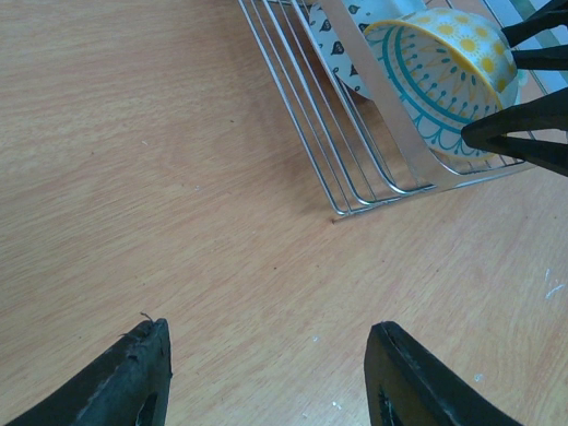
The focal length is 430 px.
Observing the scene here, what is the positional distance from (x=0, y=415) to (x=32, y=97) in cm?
16.4

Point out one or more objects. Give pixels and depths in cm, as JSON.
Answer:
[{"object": "bare table", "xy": [267, 326], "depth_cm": 25.6}]

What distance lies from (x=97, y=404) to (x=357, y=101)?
1.219 ft

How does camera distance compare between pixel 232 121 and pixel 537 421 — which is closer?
pixel 232 121

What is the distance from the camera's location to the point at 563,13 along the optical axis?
254 mm

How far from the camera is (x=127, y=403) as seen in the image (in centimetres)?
7.4

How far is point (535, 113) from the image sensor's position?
8.73 inches

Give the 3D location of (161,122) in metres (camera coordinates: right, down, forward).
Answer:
(-0.081, -0.059, 0.274)

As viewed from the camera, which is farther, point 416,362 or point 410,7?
point 410,7

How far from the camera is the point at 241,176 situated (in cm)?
29.2

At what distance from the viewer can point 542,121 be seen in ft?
0.726

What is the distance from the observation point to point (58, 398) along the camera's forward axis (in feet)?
0.201

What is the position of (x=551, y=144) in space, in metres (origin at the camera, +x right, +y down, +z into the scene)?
(0.154, -0.040, 0.250)

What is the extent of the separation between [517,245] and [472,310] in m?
0.121

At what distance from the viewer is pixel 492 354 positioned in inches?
13.88

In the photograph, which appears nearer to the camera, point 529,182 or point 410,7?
point 410,7

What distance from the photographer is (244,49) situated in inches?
13.64

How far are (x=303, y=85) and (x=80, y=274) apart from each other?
216mm
